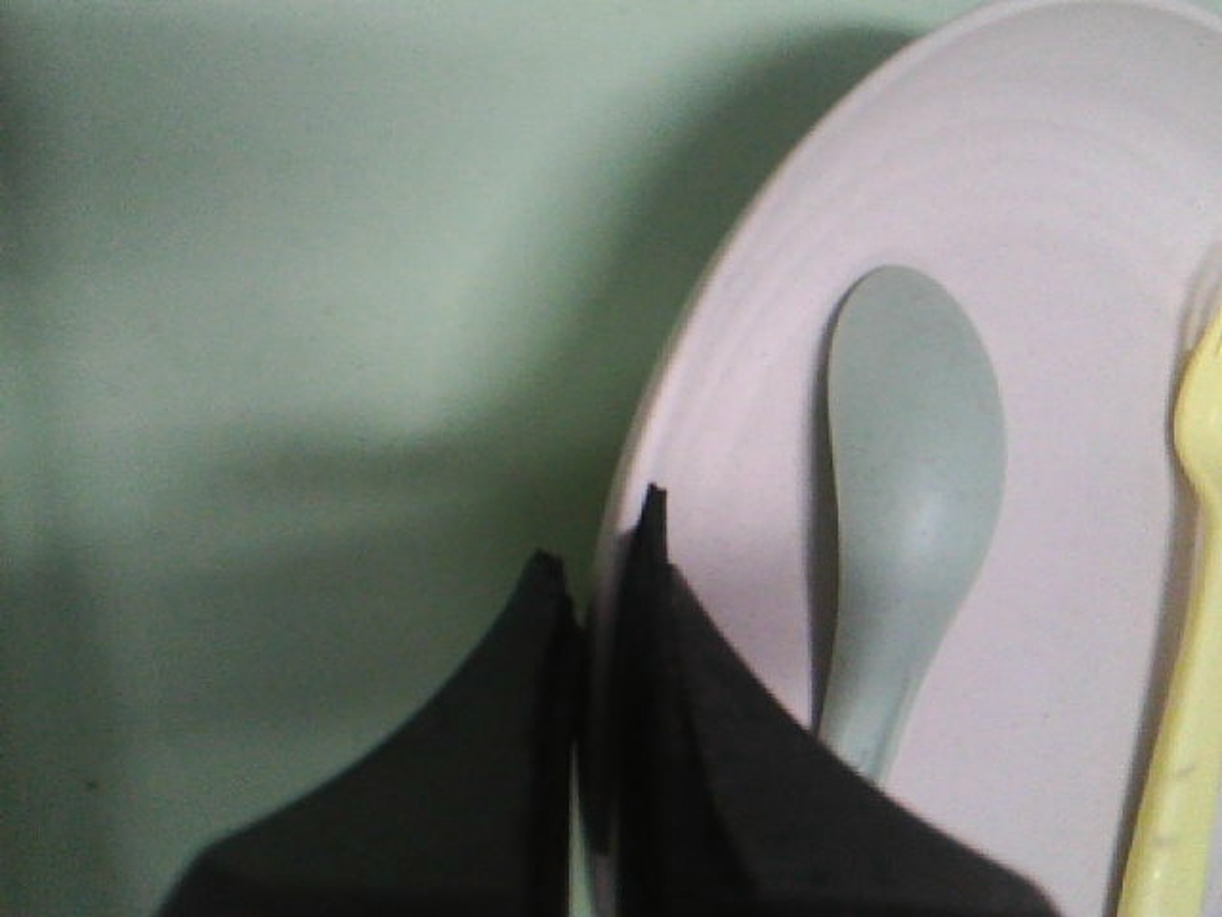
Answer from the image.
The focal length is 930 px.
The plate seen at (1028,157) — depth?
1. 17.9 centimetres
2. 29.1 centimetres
1
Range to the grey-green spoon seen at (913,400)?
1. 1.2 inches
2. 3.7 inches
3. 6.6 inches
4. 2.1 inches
3
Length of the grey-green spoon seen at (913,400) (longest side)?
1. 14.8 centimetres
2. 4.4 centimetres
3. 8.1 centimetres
3
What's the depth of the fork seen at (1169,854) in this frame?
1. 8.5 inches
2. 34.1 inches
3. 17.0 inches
1
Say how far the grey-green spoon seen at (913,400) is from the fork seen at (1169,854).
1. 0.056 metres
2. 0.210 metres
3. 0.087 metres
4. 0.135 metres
4
